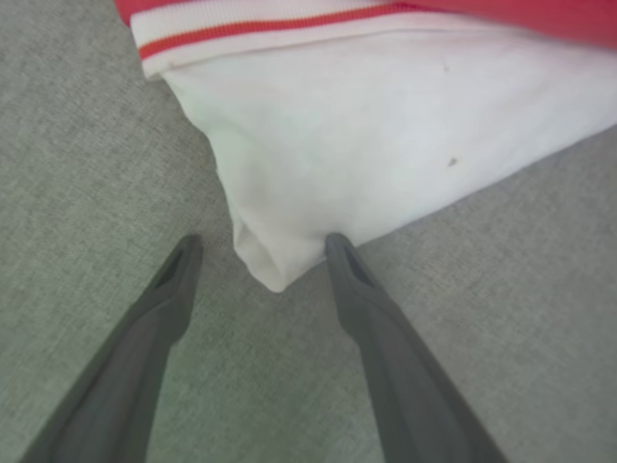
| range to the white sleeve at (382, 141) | 9.9cm |
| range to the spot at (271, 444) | 10.5cm |
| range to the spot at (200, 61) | 8.6cm |
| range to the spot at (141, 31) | 8.2cm |
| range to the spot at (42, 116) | 9.2cm |
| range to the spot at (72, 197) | 9.3cm |
